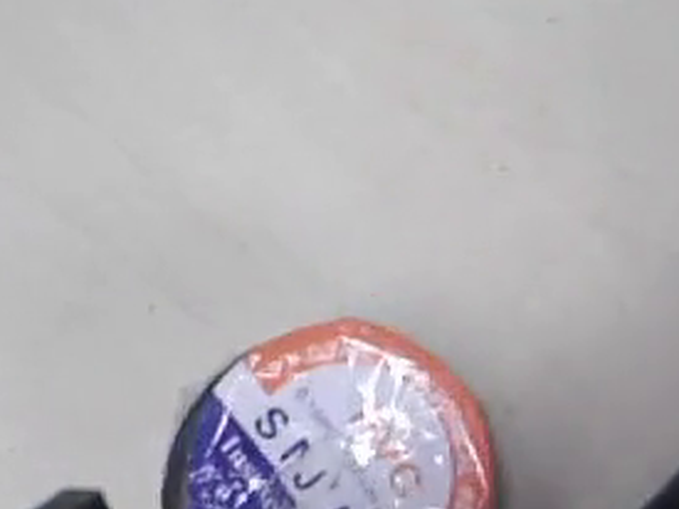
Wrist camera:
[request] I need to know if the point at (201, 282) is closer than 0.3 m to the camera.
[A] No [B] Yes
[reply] [B] Yes
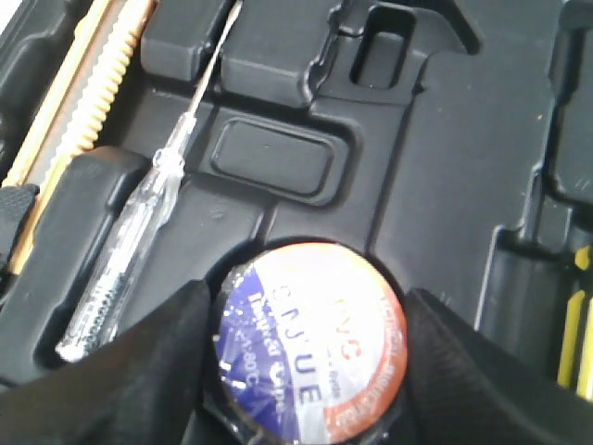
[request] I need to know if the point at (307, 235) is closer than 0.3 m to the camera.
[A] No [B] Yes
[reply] [B] Yes
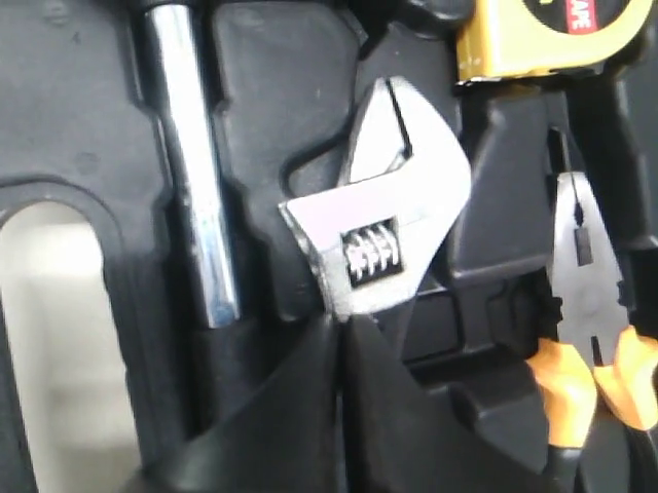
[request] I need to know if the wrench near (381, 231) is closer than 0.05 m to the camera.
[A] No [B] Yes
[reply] [A] No
